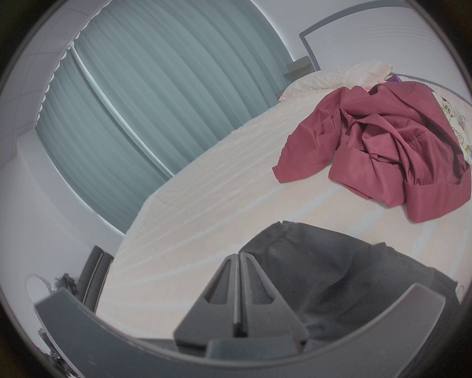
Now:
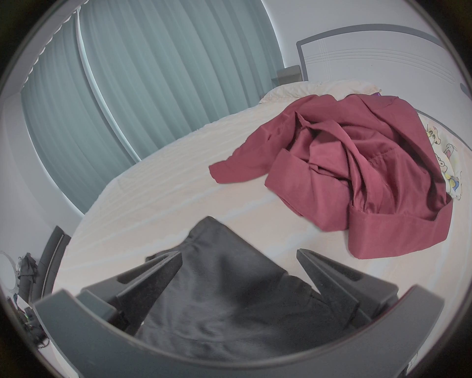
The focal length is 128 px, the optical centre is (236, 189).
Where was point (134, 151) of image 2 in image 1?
[166, 167]
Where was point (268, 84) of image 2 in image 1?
[281, 80]
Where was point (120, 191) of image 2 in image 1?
[164, 206]
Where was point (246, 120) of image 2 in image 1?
[276, 120]
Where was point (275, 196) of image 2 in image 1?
[340, 186]
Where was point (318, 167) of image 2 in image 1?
[378, 156]
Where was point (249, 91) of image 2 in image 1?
[266, 91]
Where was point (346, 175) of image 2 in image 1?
[397, 159]
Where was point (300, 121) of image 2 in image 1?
[345, 116]
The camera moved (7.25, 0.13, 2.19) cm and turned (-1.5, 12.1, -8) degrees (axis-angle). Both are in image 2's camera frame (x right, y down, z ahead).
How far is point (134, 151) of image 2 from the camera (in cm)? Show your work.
In image 1: (166, 167)
Lens distortion: too large to triangulate
Estimated depth ≈ 110.6 cm
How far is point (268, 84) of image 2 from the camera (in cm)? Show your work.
In image 1: (281, 80)
Lens distortion: too large to triangulate
Estimated depth ≈ 111.7 cm
